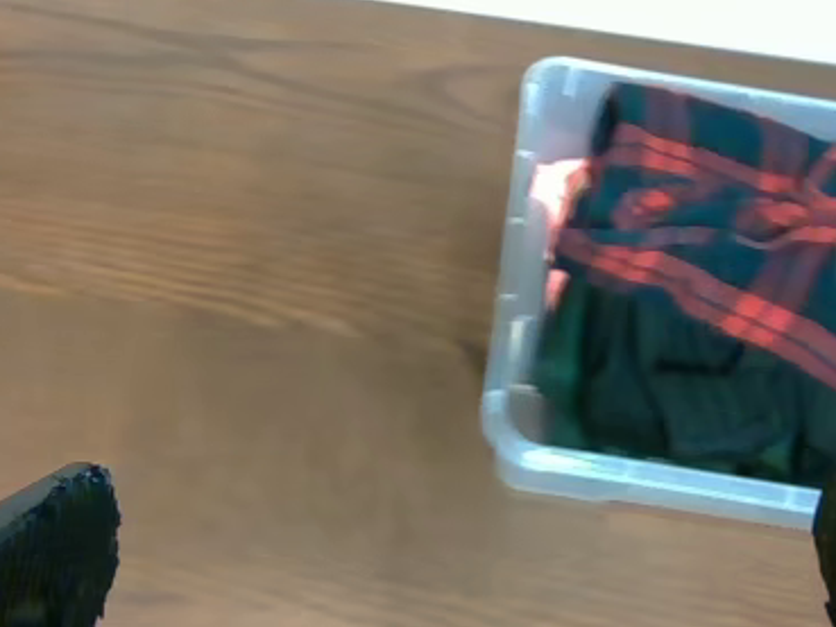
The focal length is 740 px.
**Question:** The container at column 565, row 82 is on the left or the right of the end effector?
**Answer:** right

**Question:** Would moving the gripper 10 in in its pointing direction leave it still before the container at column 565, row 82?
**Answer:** yep

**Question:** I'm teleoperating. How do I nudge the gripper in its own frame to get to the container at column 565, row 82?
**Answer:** right 3.0 in, down 2.0 in, forward 16.7 in

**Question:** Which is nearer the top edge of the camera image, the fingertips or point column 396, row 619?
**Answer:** the fingertips

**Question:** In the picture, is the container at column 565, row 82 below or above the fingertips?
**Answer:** above

